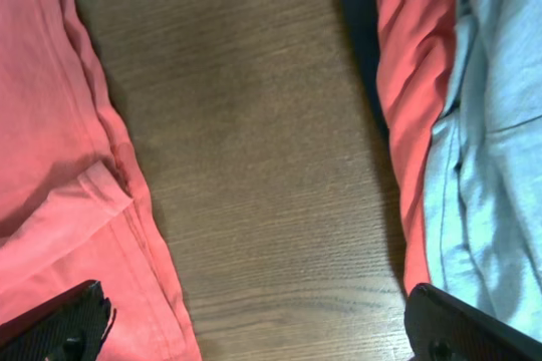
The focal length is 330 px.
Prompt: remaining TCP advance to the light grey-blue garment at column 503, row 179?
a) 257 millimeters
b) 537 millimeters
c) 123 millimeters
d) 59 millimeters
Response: d

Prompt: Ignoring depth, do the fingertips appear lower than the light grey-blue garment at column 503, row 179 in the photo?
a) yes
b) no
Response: a

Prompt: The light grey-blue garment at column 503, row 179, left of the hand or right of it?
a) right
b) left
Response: a

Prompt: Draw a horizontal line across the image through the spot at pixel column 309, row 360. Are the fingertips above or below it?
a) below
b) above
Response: b

